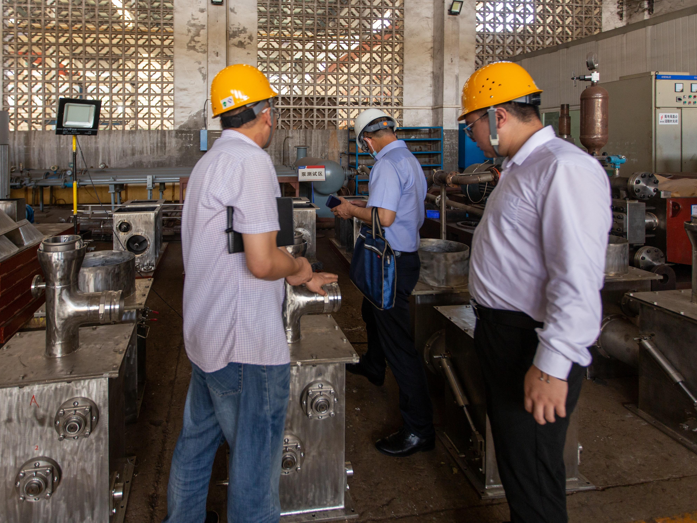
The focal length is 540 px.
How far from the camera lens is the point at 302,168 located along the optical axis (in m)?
7.29

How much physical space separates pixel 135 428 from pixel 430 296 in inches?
69.3

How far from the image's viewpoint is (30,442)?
5.79 ft

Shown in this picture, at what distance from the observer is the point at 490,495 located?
7.19ft

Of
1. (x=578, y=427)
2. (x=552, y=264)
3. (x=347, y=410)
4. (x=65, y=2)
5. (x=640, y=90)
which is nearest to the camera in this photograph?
(x=552, y=264)

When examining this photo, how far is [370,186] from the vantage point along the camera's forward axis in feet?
8.77

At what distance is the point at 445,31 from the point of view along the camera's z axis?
35.3 ft

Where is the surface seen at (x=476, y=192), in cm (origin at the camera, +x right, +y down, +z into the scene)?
(122, -66, 516)

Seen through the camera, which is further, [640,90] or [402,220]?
[640,90]

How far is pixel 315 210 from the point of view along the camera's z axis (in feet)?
18.4

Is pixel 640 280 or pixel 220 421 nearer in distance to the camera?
pixel 220 421

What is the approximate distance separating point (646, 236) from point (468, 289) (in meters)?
2.96

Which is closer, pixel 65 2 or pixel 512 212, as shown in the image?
pixel 512 212

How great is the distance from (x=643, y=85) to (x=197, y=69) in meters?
7.73

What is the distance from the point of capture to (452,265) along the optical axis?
3142 mm

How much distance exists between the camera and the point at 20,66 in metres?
9.89

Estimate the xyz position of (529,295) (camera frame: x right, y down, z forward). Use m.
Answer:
(0.50, 0.09, 1.49)

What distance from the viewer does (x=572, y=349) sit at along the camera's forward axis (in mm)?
1293

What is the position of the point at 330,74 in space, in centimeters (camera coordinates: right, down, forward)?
(-36, -379, 1085)

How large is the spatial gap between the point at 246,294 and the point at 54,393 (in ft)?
2.73

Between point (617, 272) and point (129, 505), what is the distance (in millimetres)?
2930

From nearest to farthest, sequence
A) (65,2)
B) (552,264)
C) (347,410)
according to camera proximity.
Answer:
(552,264), (347,410), (65,2)

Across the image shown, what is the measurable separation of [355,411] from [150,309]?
56.9 inches
